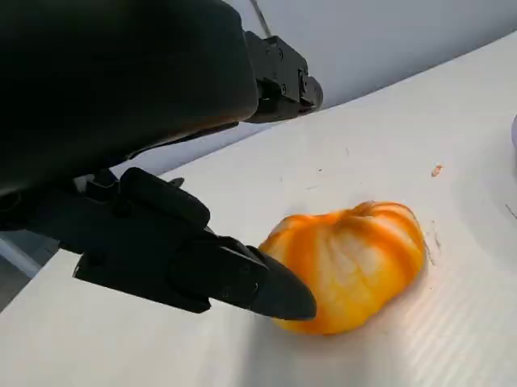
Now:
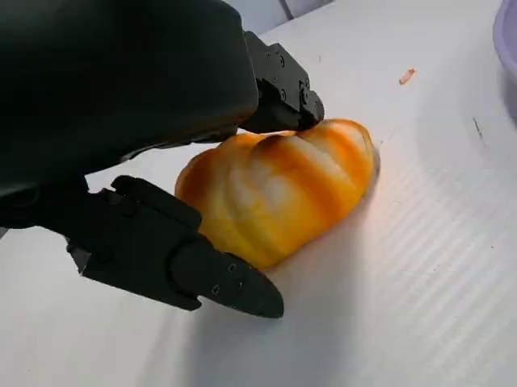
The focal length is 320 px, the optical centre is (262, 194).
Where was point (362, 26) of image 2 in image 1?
[378, 127]
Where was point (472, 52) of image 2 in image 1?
[484, 155]
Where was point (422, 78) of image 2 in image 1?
[450, 170]
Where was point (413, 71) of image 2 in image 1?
[440, 166]
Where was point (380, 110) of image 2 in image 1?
[421, 196]
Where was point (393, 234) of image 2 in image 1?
[472, 293]
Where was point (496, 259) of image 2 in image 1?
out of view
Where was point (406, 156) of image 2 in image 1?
[459, 233]
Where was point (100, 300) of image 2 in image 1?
[174, 369]
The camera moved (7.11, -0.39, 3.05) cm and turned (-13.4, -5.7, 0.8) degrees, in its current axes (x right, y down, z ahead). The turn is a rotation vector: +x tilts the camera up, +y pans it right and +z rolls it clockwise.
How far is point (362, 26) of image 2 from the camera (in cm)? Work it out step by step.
In image 1: (378, 127)
Lens distortion: small
Corrected for the turn = (378, 127) rotated by (13.4, 5.7, -0.8) degrees = (426, 36)
Disparity in x = 426 − 362 = 64 px
Pixels from centre = 426 − 262 = 164 px
Depth = (focal length × move right − pixels from centre × move ahead) / disparity = (320 × 7.11 − 164 × 3.05) / 64 = (2275.2 − 500.2) / 64 = 1775 / 64 = 27.7 cm
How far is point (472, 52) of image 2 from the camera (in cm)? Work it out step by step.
In image 1: (484, 155)
Lens distortion: small
Corrected for the turn = (484, 155) rotated by (13.4, 5.7, -0.8) degrees = (550, 65)
Disparity in x = 550 − 472 = 78 px
Pixels from centre = 550 − 262 = 288 px
Depth = (focal length × move right − pixels from centre × move ahead) / disparity = (320 × 7.11 − 288 × 3.05) / 78 = (2275.2 − 878.4) / 78 = 1396.8 / 78 = 17.9 cm
